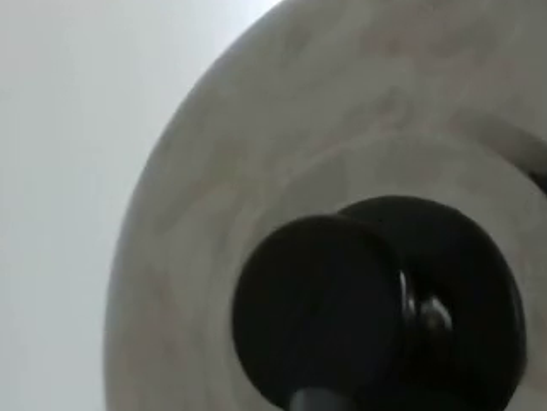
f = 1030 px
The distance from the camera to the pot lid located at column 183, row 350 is 7.0 inches.
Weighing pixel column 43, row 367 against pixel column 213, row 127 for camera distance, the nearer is pixel column 213, row 127.
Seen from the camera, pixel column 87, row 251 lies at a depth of 32.3 inches.
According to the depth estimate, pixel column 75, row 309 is 32.6 inches from the camera.
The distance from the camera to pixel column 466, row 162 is 6.3 inches.
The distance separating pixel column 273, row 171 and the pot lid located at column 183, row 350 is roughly 1.4 inches.
